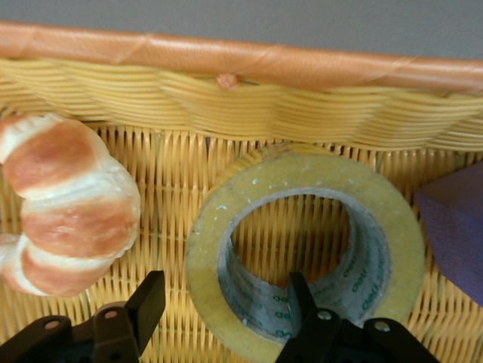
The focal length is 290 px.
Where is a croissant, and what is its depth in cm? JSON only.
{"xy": [67, 204], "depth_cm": 13.0}
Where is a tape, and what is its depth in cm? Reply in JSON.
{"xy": [396, 227], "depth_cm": 13.2}
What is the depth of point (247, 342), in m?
0.14
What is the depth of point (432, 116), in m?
0.13
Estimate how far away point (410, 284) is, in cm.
13.7
